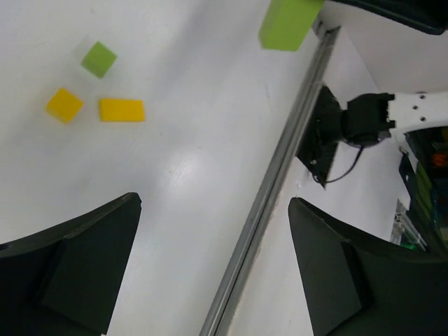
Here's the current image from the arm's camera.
(1) Keeping the light green block near [288, 21] visible while masking the yellow cube near [64, 105], from which side of the image should a card slide in: right or left?
Solution: Left
(2) Which direction, right or left, do you sweep the small green cube near [100, 59] to get it farther from the gripper, as the camera sees it?
Solution: Left
(3) If the light green block near [288, 21] were put where the yellow cube near [64, 105] is and the yellow cube near [64, 105] where the light green block near [288, 21] is, would the yellow cube near [64, 105] be moving away from the camera?
Solution: No
(4) If pixel rows were numbered from the bottom of the photo upward, which of the yellow cube near [64, 105] or the light green block near [288, 21] would sit on a higher-numbered row?
Solution: The light green block
(5) After rotating the image 360 degrees, does the small green cube near [100, 59] appear to the left of the light green block near [288, 21]?
Solution: Yes
(6) If you crop this photo a little at a time from the bottom edge, which of the yellow cube near [64, 105] or the light green block near [288, 21] gets cut off first?
Solution: The yellow cube
